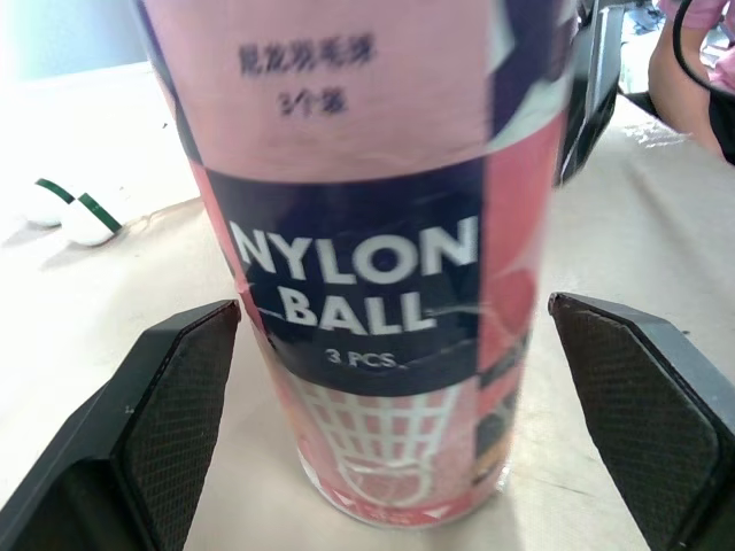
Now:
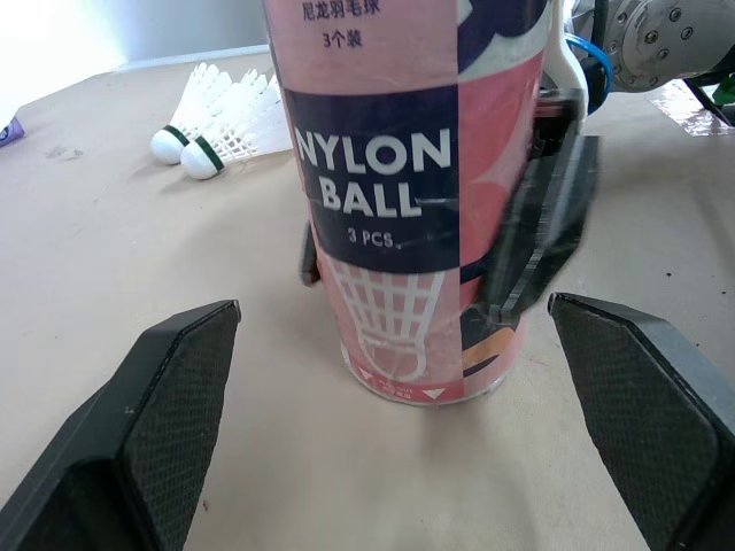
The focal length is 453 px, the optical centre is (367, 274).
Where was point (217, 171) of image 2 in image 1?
[113, 233]
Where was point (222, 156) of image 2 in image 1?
[117, 214]
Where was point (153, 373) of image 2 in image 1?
on the gripper
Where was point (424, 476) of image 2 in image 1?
out of view
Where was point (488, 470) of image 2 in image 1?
out of view
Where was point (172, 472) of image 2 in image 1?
on the gripper
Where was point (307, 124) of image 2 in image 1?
moved
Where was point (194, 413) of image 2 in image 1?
on the gripper
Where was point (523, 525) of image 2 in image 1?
out of view
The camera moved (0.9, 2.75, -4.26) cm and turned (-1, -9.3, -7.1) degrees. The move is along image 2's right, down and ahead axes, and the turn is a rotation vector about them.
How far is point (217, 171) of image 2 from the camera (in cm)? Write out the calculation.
Same point in image 1: (113, 233)
Lens distortion: small
With the camera's turn undone = (113, 233) rotated by (1, 9.3, 7.1) degrees = (209, 204)
Disparity in y = 204 - 171 = 33 px
Pixels from centre = 204 - 274 = -70 px
Depth = (focal length * move down - pixels from centre * move ahead) / disparity = (453 * 2.75 - (-70) * (-4.26)) / 33 = (1245.75 - 298.2) / 33 = 947.55 / 33 = 28.7 cm
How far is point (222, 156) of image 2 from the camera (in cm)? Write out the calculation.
Same point in image 1: (117, 214)
Lens distortion: small
With the camera's turn undone = (117, 214) rotated by (1, 9.3, 7.1) degrees = (214, 186)
Disparity in y = 186 - 156 = 30 px
Pixels from centre = 186 - 274 = -88 px
Depth = (focal length * move down - pixels from centre * move ahead) / disparity = (453 * 2.75 - (-88) * (-4.26)) / 30 = (1245.75 - 374.88) / 30 = 870.87 / 30 = 29.0 cm
